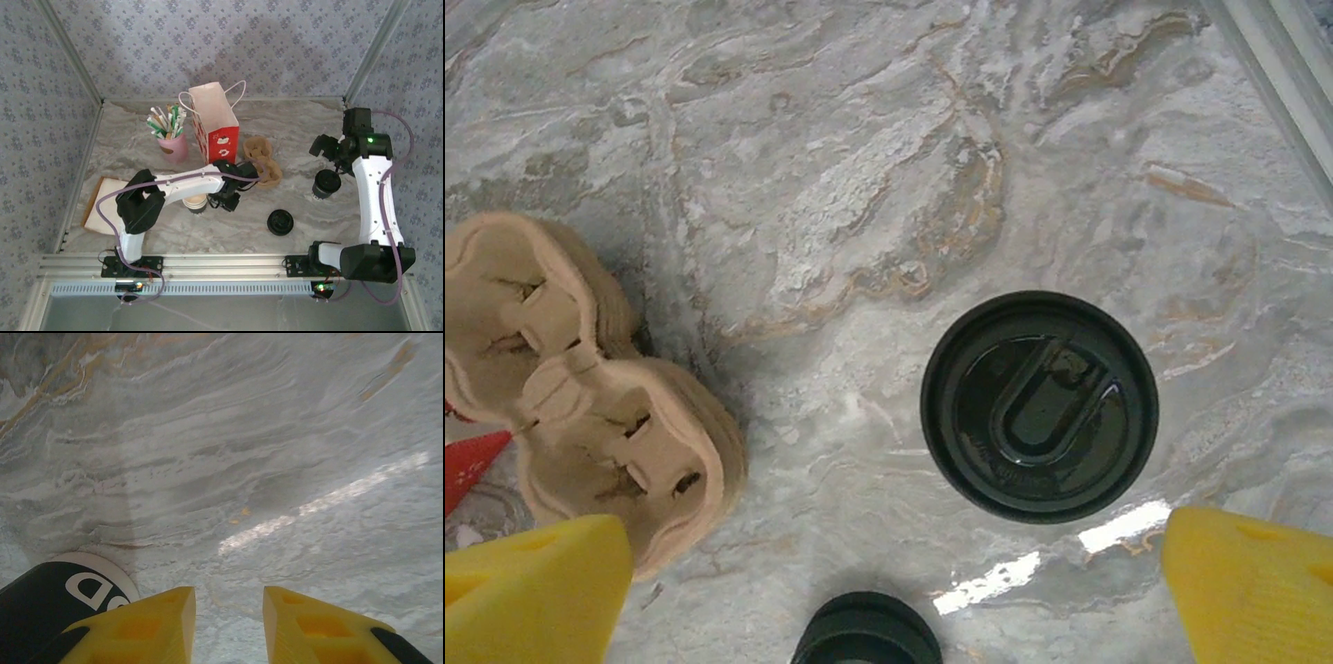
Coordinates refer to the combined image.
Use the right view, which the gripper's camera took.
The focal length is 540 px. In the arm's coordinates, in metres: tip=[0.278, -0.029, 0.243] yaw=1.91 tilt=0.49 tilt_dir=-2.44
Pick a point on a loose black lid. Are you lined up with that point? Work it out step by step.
Loose black lid: pixel (866, 633)
Going straight down, the gripper lands at: (951, 431)
Error right in the image ≈ -0.056 m
Error up in the image ≈ -0.128 m
Image right, in the arm's axes = (cos(yaw), sin(yaw)) = (cos(1.91), sin(1.91)) = (-0.333, 0.943)
Image up, in the arm's axes = (-sin(yaw), cos(yaw)) = (-0.943, -0.333)
Move = error right × image right + error up × image up = -0.056 × (-0.333, 0.943) + (-0.128) × (-0.943, -0.333) = (0.139, -0.010) m
Target = tip + move = (0.278, -0.029) + (0.139, -0.010) = (0.417, -0.039) m
Distance to move = √(0.139² + (-0.010)²) = 0.139 m
Lined up (within 0.02 m)? 0.139 ≥ 0.02, so no
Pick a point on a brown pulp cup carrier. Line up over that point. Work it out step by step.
Brown pulp cup carrier: pixel (584, 396)
Going straight down, the gripper lands at: (951, 431)
Error right in the image ≈ -0.198 m
Error up in the image ≈ 0.007 m
Image right, in the arm's axes = (cos(yaw), sin(yaw)) = (cos(1.91), sin(1.91)) = (-0.333, 0.943)
Image up, in the arm's axes = (-sin(yaw), cos(yaw)) = (-0.943, -0.333)
Move = error right × image right + error up × image up = -0.198 × (-0.333, 0.943) + 0.007 × (-0.943, -0.333) = (0.059, -0.189) m
Target = tip + move = (0.278, -0.029) + (0.059, -0.189) = (0.337, -0.218) m
Distance to move = √(0.059² + (-0.189)²) = 0.198 m
Lined up before the move (within 0.02 m)? 0.198 ≥ 0.02, so no
